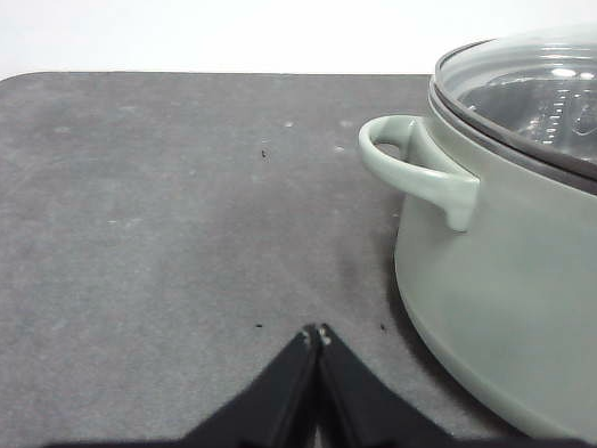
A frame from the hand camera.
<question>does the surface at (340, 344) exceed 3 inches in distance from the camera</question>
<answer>yes</answer>
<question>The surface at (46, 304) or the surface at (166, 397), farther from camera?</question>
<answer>surface at (46, 304)</answer>
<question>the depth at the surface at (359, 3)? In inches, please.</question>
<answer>28.1</answer>
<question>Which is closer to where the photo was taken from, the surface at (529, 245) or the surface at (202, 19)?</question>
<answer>surface at (529, 245)</answer>
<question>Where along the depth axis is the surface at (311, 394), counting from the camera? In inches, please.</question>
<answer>4.3</answer>
